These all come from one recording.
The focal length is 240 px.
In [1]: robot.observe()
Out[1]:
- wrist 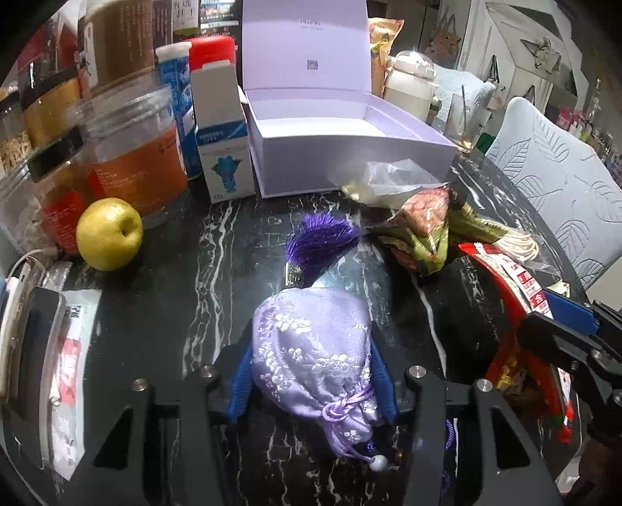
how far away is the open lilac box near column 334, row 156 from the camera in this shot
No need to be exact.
Approximately 191 millimetres

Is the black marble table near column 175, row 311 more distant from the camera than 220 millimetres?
No

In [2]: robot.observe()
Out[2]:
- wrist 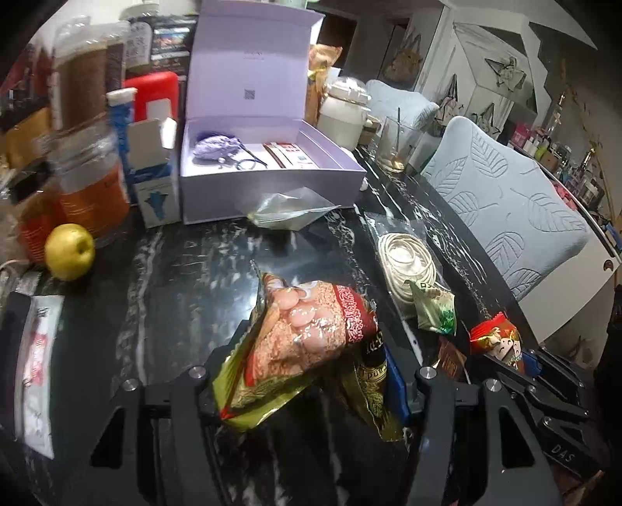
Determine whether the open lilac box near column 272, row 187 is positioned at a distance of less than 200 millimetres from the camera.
No

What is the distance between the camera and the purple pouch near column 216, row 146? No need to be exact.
Approximately 307 millimetres

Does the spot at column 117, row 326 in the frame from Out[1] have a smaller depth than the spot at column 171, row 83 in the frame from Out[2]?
Yes

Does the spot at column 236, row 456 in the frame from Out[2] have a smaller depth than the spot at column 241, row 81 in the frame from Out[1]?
Yes

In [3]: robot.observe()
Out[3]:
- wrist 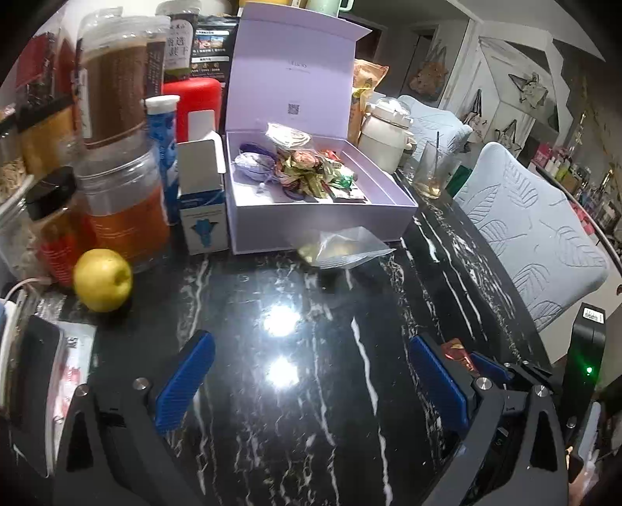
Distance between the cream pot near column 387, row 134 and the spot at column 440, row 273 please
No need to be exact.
Approximately 272 millimetres

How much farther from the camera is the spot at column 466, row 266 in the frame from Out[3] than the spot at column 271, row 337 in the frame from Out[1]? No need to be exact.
227 millimetres

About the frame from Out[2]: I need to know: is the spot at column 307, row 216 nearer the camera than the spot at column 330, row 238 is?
Yes

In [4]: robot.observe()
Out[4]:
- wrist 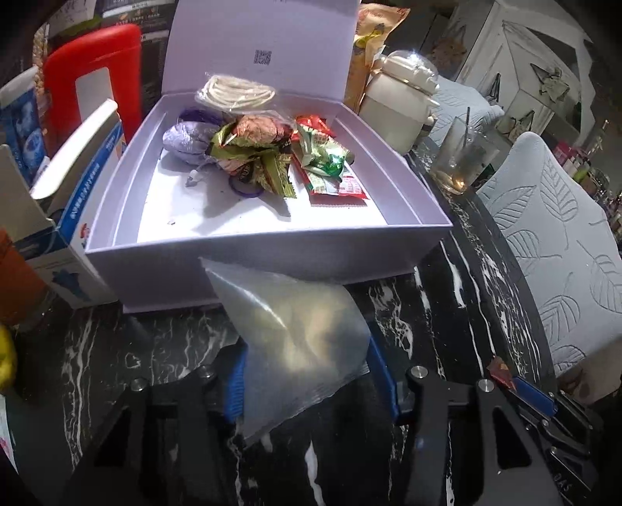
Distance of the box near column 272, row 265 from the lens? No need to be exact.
Approximately 119 millimetres

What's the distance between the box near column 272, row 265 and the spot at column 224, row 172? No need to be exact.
Approximately 131 millimetres

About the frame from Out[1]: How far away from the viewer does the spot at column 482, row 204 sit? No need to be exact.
Approximately 251 millimetres

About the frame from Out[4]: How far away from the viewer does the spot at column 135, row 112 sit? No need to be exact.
Approximately 140 millimetres

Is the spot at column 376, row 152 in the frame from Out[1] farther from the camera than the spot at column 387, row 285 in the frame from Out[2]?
No

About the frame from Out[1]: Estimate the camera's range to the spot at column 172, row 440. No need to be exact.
Approximately 83 millimetres

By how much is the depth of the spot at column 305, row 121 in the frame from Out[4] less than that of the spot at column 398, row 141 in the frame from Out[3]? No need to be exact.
159 millimetres

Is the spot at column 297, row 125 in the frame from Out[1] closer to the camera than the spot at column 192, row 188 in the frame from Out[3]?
No

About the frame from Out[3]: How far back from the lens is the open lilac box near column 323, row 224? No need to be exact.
Approximately 247 millimetres

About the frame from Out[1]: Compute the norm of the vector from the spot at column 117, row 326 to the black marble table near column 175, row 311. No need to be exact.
Approximately 48 millimetres

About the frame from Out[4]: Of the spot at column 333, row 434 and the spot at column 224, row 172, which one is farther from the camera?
The spot at column 224, row 172

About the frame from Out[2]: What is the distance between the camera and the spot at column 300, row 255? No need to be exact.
Approximately 240 millimetres

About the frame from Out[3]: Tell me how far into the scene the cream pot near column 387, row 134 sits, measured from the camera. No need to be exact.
Approximately 383 millimetres

